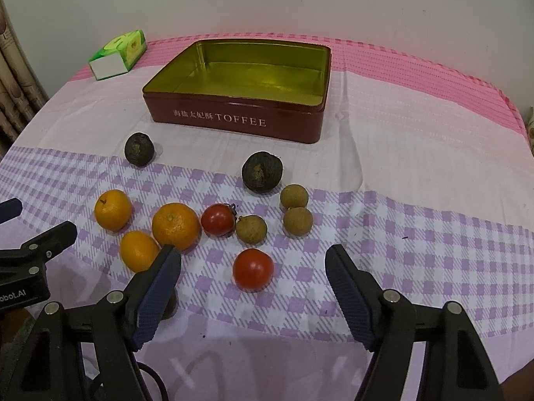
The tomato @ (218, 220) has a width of 31 millimetres.
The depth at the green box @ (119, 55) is 407 millimetres.
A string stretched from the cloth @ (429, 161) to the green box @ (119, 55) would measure 592 millimetres.
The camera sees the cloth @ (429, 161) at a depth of 240 millimetres.
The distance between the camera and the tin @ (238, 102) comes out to 251 millimetres.
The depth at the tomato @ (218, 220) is 198 millimetres.
